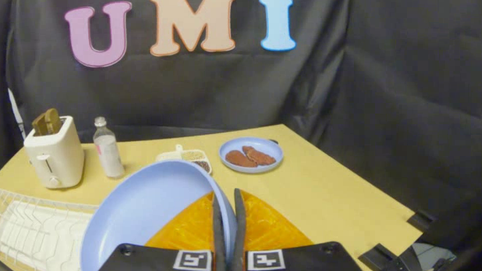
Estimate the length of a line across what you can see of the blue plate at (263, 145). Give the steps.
True size ≈ 19.6 cm
Opposite edges: (219, 155), (283, 155)
Size in the image = 283 - 219 = 64 px
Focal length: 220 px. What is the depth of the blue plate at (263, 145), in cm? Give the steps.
Depth = focal length * true size / size in the image = 220 * 19.6 / 64 = 67.4 cm
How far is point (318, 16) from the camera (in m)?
0.877
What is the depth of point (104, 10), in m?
0.671
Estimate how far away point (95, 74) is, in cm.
73.7
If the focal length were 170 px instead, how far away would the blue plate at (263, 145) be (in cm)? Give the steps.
Depth = focal length * true size / size in the image = 170 * 19.6 / 64 = 52.1 cm
